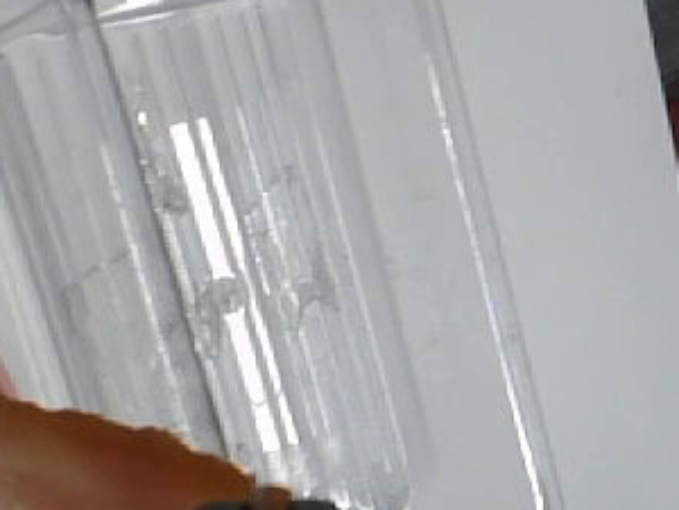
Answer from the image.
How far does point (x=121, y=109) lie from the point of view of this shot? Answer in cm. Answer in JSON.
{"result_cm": 22.1}
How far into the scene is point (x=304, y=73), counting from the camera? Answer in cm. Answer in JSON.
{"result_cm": 35.1}
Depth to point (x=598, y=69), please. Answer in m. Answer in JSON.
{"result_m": 0.527}
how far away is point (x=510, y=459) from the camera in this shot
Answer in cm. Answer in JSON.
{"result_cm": 35.8}
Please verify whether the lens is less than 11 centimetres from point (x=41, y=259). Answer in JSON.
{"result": false}
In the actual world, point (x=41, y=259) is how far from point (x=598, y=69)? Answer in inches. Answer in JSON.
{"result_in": 13.3}
